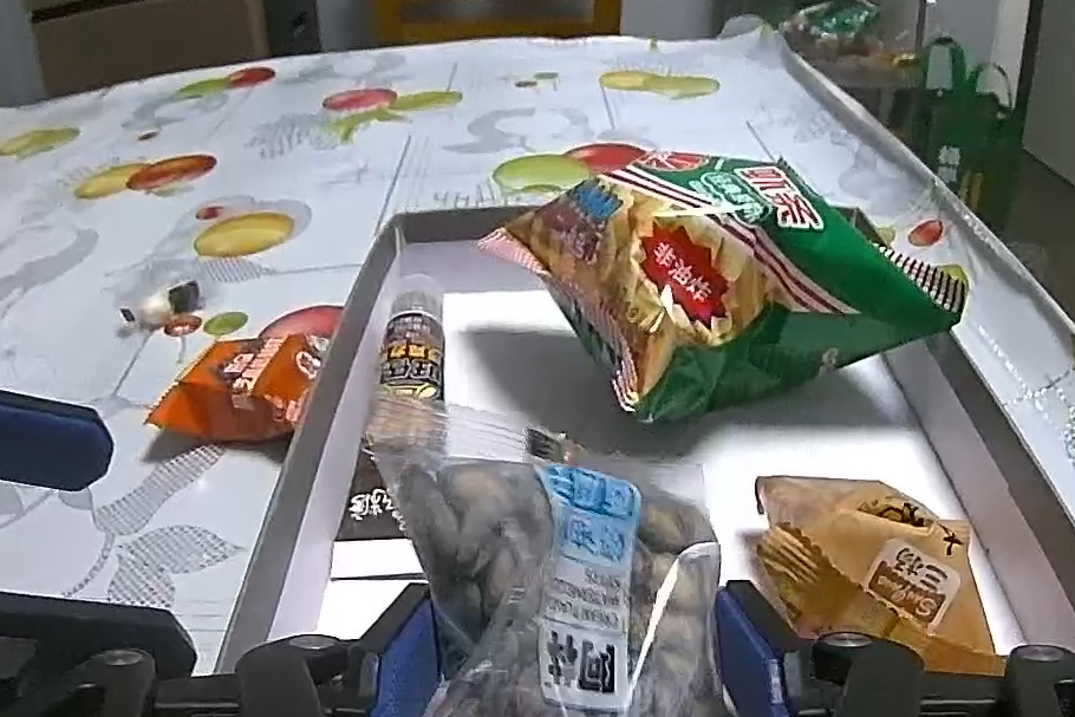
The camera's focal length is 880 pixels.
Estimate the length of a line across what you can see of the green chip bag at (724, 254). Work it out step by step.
Real size ~ 8.0 cm
Endpoints: (687, 154), (776, 393)
Size in the image = sqrt((776 - 687)**2 + (393 - 154)**2) = 255 px
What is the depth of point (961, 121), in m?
1.47
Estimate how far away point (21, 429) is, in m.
0.15
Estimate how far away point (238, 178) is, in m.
0.49
